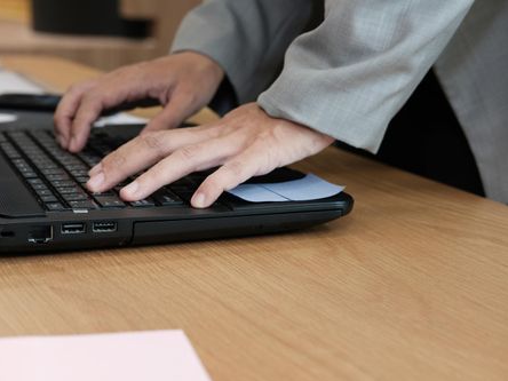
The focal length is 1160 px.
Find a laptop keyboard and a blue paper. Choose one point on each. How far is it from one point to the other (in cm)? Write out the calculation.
Laptop keyboard: pixel (73, 173), depth ~ 100.8 cm
Blue paper: pixel (287, 190), depth ~ 98.1 cm
Gap across the image ~ 18.4 cm
Depth gap = 100.8 - 98.1 = 2.7 cm
Total distance = sqrt(gap across the image**2 + depth gap**2) = sqrt(18.4**2 + 2.7**2) = 18.6 cm
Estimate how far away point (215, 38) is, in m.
1.32
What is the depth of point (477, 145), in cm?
117.3
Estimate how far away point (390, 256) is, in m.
0.93
